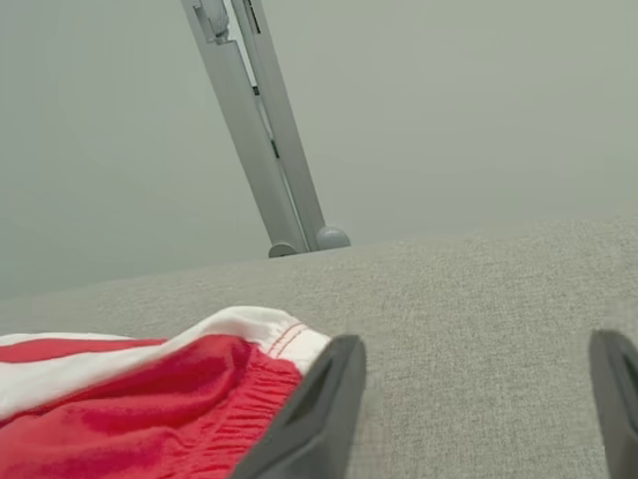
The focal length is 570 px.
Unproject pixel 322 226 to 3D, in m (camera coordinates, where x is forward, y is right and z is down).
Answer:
(0.730, 0.007, -0.014)

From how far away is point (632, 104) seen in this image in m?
0.588

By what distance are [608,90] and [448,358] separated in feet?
1.589

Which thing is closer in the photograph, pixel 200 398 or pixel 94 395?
pixel 200 398

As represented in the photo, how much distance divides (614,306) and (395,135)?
447mm

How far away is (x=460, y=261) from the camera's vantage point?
1.073 feet

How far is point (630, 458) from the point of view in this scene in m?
0.073

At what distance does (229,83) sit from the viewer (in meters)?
0.664

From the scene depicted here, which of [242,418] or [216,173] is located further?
[216,173]

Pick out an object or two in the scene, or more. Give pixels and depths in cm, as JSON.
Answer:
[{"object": "waistband", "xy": [227, 435], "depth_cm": 17.4}]

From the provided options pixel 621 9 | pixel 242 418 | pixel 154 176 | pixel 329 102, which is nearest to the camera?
pixel 242 418

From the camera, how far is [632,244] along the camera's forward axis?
11.67 inches

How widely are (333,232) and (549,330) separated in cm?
49.9

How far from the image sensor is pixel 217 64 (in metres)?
0.657

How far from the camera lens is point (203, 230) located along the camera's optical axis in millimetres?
741

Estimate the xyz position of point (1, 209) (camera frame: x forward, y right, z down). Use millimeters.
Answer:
(774, -365, -31)

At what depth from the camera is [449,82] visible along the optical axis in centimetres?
62.3

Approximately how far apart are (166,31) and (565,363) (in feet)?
1.836
